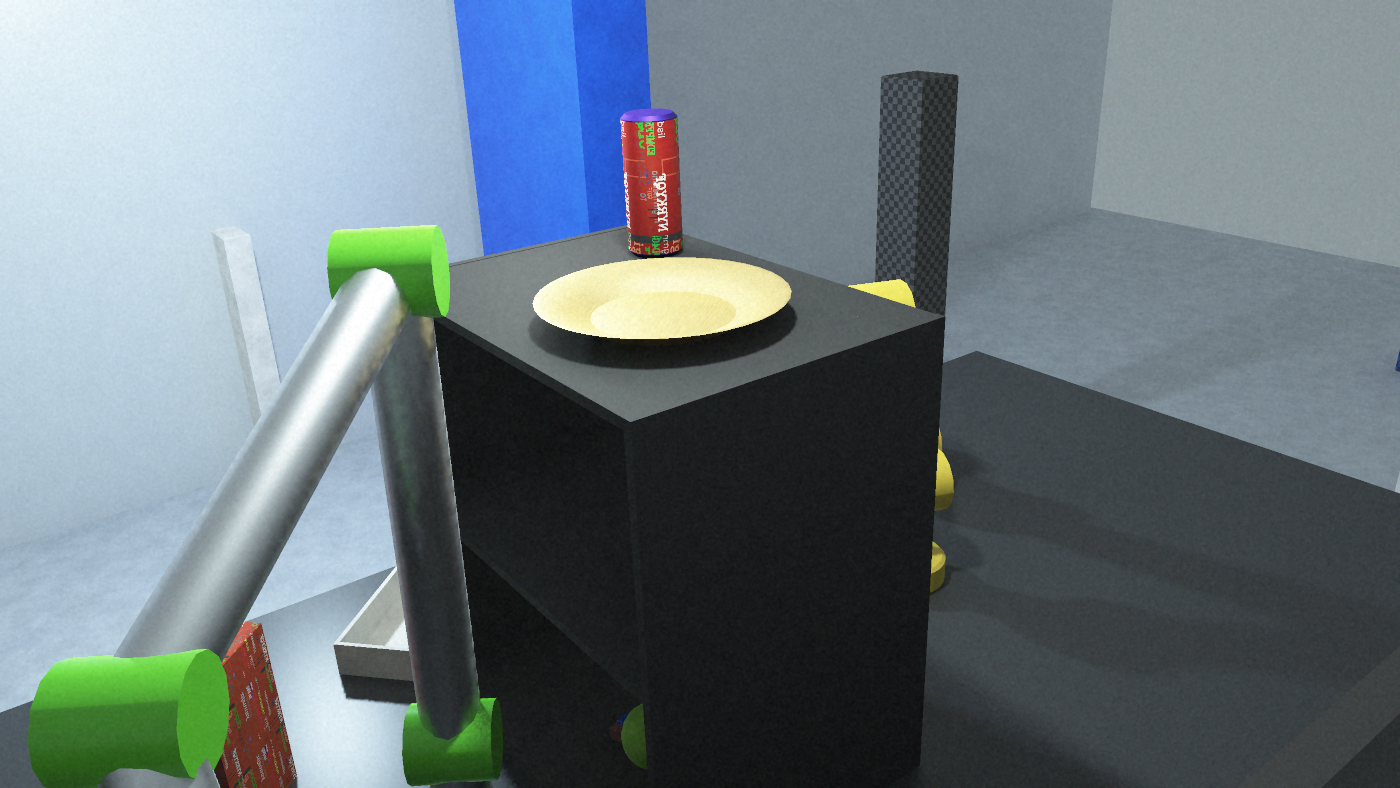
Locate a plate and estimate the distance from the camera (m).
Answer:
(662, 299), 0.916 m

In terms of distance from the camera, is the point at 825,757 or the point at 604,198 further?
the point at 604,198

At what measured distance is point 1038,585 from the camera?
4.313 feet

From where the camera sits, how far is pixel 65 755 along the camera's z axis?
0.505 meters

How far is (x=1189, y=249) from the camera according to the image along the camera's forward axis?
4903 mm

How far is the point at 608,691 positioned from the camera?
1.147 m

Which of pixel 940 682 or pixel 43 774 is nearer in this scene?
pixel 43 774

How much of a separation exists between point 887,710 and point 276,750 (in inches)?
22.49

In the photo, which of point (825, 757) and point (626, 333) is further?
point (825, 757)

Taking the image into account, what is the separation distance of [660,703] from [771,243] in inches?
139.81

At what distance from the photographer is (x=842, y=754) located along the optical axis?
0.959m

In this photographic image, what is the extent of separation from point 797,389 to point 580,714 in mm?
506

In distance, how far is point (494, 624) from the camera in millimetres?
1204

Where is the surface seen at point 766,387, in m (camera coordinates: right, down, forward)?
(0.047, -0.005, 0.766)

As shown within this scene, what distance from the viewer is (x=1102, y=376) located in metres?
3.609

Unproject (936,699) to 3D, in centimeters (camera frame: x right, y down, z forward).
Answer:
(24.6, 31.8, 113.0)

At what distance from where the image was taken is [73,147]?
2665 mm

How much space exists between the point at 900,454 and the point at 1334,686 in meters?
0.608
